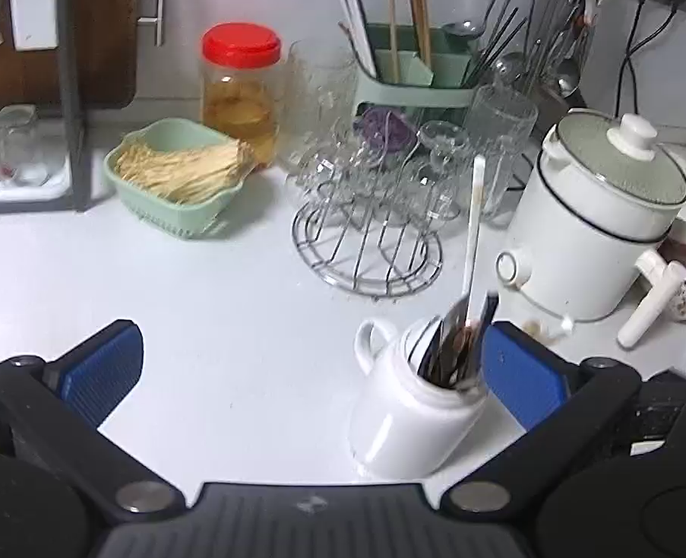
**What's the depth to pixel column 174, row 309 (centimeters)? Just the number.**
52.0

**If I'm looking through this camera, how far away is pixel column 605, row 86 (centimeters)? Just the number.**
84.8

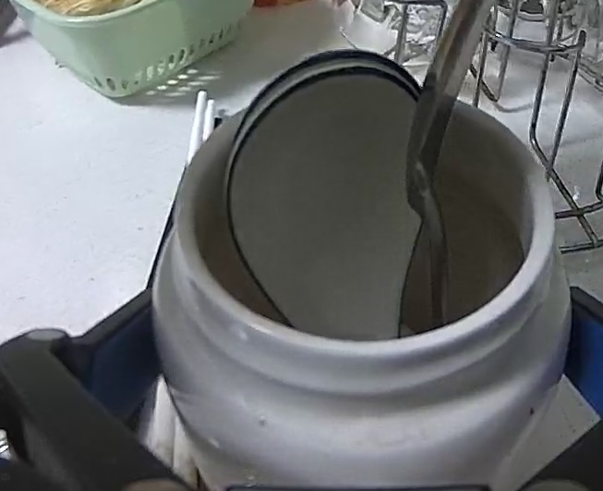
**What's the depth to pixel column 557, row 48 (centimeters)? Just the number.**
29.6

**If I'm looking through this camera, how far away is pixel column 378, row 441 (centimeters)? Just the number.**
9.1

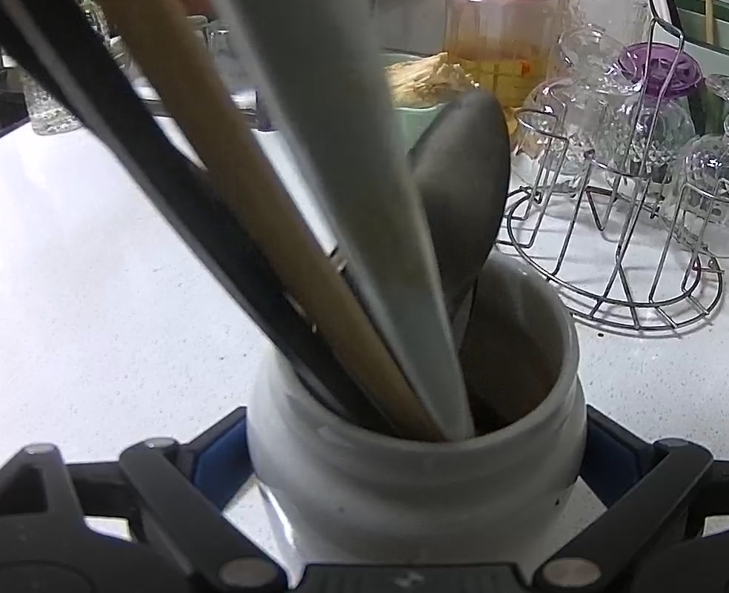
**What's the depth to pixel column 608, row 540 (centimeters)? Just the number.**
6.0

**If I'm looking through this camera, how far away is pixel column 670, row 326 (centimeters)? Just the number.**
28.7

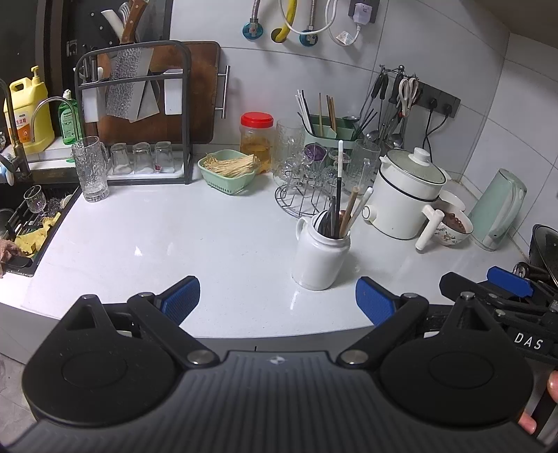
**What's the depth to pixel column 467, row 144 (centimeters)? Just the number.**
88.4

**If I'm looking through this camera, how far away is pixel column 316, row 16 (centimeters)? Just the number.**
55.0

